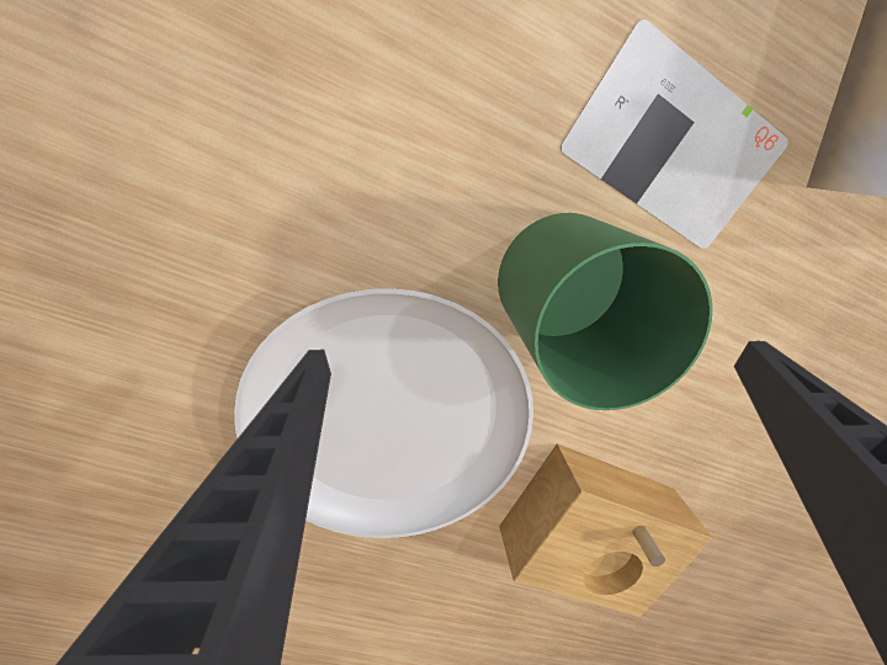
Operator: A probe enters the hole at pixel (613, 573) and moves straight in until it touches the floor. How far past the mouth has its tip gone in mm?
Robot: 12
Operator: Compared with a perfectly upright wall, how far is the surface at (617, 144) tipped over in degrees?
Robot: 90
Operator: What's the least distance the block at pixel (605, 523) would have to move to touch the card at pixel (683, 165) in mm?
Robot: 121
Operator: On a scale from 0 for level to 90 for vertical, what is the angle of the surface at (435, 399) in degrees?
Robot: 0
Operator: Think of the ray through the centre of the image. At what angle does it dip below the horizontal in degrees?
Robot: 66
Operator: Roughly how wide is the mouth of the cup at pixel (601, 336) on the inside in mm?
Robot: 58
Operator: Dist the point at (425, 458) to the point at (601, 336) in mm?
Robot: 109
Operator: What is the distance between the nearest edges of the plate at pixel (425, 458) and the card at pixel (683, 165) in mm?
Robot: 75
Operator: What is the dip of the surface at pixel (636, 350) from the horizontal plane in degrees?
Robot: 89
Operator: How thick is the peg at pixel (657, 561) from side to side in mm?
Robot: 7
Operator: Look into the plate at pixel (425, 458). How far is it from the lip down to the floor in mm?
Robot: 11
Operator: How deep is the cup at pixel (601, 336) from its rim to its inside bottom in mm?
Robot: 62
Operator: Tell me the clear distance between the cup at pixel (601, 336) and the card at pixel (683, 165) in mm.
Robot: 14
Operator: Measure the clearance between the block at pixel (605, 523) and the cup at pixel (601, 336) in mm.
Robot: 64
